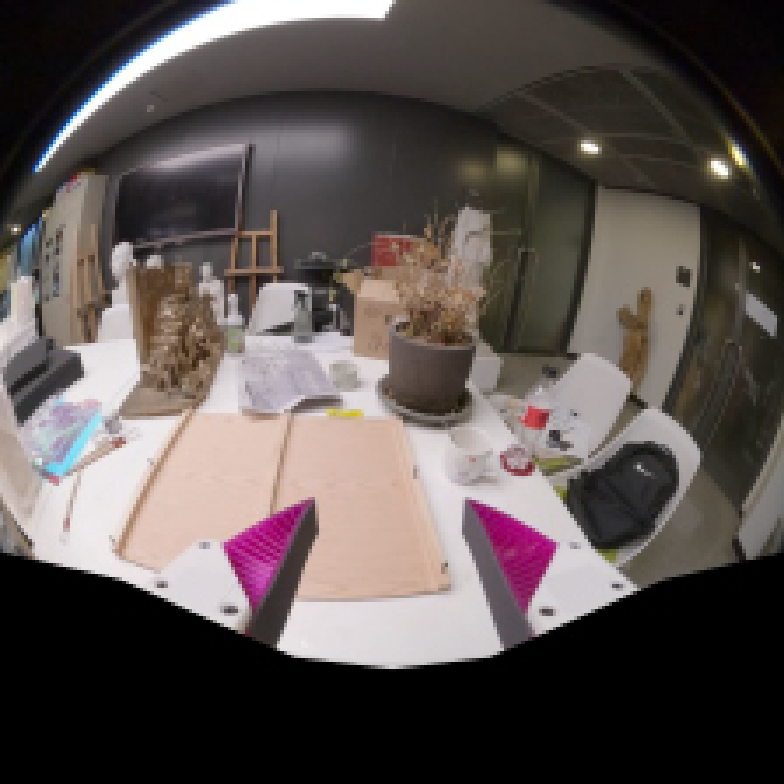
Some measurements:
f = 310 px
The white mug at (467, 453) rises 3.5 inches from the table.
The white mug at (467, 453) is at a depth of 21.3 inches.
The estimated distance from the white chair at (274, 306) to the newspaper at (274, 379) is 48.7 inches.
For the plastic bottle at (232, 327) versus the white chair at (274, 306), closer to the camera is the plastic bottle.
